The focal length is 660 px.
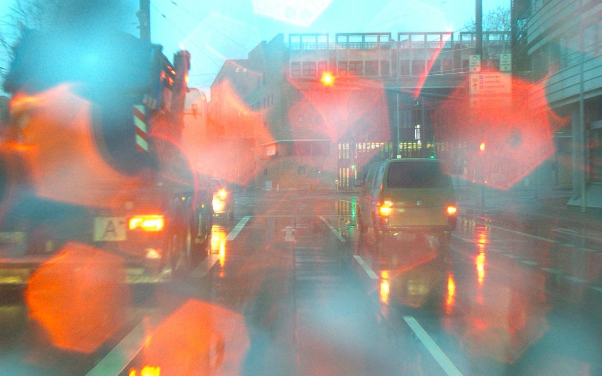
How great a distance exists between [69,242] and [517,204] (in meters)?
30.4

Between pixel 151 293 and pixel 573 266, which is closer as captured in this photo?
pixel 151 293

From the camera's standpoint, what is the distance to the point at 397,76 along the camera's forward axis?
35874 mm

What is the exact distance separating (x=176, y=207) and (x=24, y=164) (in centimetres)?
224

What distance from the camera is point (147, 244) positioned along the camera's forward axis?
816cm

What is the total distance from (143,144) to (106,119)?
0.57m

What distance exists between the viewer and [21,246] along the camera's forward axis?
27.1 ft

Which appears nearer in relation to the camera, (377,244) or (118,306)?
(118,306)

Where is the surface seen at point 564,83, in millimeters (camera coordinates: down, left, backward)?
(-5164, -13640, -33971)

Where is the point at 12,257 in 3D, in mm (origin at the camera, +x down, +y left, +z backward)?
(802, 3506, -8165)

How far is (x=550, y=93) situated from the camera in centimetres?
3427

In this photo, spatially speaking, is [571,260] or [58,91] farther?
[571,260]

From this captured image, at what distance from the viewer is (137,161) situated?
29.8 feet

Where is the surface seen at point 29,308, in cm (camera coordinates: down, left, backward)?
(137, 324, -803)

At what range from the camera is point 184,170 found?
30.7ft

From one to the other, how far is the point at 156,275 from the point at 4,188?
2476 millimetres

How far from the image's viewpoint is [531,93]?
3461cm

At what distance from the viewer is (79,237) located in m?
8.26

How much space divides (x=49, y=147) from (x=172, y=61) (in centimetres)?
202

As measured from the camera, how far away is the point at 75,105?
8.88 metres

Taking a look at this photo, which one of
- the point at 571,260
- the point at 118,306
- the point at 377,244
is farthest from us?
the point at 571,260

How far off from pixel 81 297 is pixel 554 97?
102 ft

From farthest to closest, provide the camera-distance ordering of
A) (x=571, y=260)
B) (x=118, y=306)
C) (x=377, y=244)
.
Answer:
(x=571, y=260) > (x=377, y=244) > (x=118, y=306)
